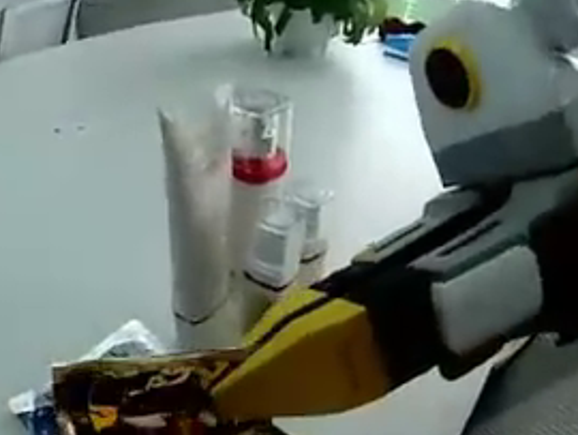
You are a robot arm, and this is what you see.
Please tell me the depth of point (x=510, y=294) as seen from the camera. 4.4in
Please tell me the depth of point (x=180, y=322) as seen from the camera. 11.8in
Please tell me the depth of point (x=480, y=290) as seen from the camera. 4.4in
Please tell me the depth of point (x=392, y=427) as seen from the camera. 11.1in
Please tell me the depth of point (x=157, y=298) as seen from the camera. 13.8in
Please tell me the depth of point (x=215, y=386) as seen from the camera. 4.8in
